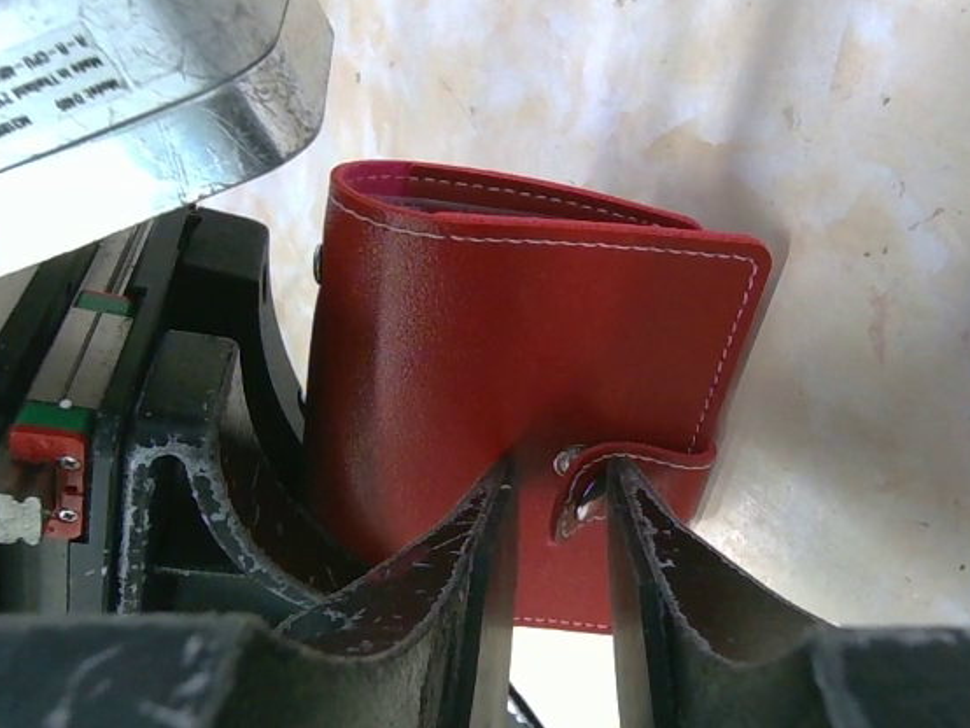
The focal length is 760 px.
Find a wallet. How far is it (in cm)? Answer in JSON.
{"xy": [538, 307], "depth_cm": 12.7}
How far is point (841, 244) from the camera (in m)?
0.124
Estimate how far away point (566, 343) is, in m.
0.131
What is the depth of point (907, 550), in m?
0.126
